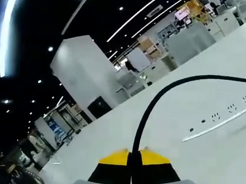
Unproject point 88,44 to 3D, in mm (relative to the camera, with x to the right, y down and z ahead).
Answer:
(-944, -1267, 3123)

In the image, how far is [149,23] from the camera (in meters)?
4.548

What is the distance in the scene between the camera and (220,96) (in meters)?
0.241

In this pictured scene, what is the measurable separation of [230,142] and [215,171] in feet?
0.182

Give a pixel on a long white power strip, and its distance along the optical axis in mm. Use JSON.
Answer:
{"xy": [235, 111], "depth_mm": 170}

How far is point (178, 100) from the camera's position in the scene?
0.407m

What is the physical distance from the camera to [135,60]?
2.192 metres

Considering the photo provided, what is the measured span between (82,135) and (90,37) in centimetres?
302.4

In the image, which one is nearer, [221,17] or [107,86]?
[221,17]

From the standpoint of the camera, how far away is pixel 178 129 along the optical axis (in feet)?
0.907

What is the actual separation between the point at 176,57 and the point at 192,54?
0.169 metres

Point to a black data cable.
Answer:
[178, 82]

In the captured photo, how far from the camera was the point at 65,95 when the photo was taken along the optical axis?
10.814 feet

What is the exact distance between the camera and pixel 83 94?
9.625ft

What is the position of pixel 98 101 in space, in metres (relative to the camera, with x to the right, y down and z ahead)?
(-0.512, 0.200, 2.602)

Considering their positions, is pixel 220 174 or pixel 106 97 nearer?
pixel 220 174

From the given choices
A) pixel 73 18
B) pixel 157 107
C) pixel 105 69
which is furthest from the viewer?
pixel 105 69

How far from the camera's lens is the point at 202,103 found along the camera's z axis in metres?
0.283

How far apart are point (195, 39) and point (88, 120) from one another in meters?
3.257
